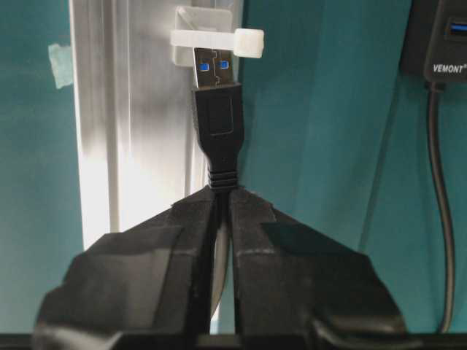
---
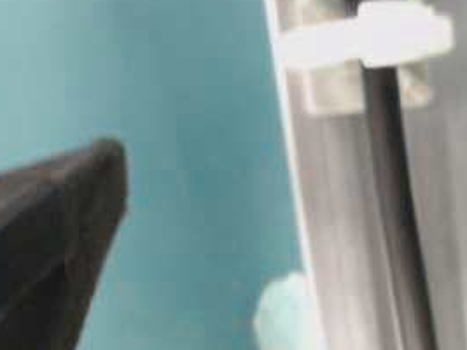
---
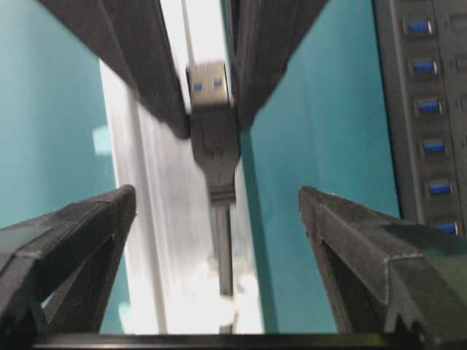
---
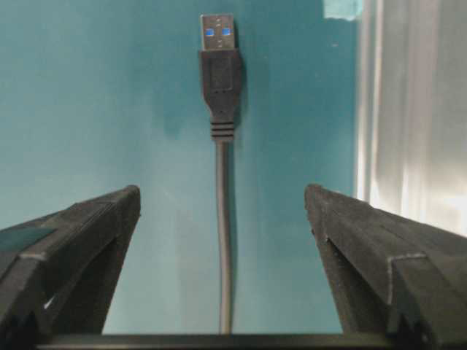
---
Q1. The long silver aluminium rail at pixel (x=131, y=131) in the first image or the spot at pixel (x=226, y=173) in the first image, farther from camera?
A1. the long silver aluminium rail at pixel (x=131, y=131) in the first image

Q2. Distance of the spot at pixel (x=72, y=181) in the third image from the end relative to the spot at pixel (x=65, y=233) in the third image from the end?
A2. 0.006 meters

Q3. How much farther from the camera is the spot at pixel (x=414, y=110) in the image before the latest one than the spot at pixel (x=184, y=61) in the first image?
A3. 0.067 meters

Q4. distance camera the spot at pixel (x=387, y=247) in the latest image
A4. 0.092 meters

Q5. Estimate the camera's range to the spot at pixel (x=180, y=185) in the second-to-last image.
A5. 0.227 meters

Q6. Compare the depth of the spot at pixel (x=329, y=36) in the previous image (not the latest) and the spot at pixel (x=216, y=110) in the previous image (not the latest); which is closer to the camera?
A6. the spot at pixel (x=216, y=110) in the previous image (not the latest)

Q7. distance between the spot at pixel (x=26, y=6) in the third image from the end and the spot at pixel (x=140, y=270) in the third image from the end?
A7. 0.053 meters

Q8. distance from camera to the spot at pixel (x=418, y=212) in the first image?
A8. 0.260 meters

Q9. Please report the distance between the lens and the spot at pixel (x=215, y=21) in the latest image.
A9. 0.175 meters

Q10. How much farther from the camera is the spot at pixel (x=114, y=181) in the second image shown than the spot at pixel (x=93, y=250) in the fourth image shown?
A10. 0.039 meters

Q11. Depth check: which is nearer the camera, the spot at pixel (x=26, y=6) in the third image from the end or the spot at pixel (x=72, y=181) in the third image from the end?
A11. the spot at pixel (x=72, y=181) in the third image from the end

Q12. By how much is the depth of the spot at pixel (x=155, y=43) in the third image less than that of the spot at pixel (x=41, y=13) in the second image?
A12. 0.112 meters

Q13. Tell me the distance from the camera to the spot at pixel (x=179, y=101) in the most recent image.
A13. 0.190 meters

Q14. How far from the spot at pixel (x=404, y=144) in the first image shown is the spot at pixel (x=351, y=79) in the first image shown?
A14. 0.048 meters

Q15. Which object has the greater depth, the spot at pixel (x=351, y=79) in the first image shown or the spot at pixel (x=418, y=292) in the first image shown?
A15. the spot at pixel (x=418, y=292) in the first image shown

